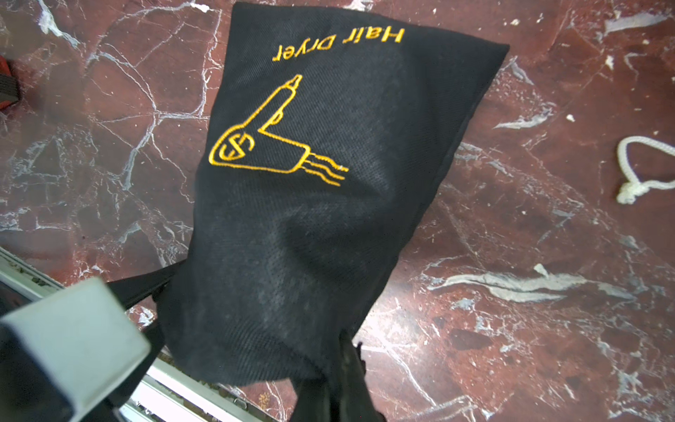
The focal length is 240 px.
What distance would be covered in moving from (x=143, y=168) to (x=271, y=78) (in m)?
0.17

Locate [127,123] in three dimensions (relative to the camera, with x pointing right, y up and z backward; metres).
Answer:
(-0.210, 0.080, -0.243)

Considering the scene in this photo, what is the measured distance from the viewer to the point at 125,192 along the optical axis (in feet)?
0.80

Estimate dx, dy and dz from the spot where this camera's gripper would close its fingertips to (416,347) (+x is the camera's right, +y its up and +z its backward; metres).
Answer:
(0.066, -0.052, -0.091)

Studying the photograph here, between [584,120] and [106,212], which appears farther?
[106,212]

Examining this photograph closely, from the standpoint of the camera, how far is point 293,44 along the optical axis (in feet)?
0.59

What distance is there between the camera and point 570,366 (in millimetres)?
166

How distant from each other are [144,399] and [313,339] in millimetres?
273

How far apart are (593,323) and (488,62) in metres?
0.19

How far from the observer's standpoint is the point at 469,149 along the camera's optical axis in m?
0.18

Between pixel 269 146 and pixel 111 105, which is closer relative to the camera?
pixel 269 146

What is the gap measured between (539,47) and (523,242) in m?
0.13

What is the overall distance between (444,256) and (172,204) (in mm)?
251

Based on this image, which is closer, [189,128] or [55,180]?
[189,128]

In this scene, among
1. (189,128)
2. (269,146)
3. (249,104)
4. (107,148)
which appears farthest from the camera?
(107,148)

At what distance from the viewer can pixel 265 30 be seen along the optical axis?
0.621 ft

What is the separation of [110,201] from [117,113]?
8.5cm

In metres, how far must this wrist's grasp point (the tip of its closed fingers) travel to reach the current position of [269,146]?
0.10

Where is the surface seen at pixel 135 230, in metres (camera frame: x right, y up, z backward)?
(-0.199, -0.022, -0.241)

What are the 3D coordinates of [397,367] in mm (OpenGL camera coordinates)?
(53, -119, -190)

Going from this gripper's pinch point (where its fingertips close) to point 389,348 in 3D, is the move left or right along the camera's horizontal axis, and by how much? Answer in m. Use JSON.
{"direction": "right", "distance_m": 0.046}

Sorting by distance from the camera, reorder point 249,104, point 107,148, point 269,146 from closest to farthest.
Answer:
1. point 269,146
2. point 249,104
3. point 107,148

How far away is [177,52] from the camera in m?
0.23

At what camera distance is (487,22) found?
0.577 feet

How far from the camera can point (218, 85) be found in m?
0.22

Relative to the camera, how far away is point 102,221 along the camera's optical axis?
0.25m

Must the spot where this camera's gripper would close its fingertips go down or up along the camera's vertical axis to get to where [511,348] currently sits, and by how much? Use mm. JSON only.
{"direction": "down", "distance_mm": 46}
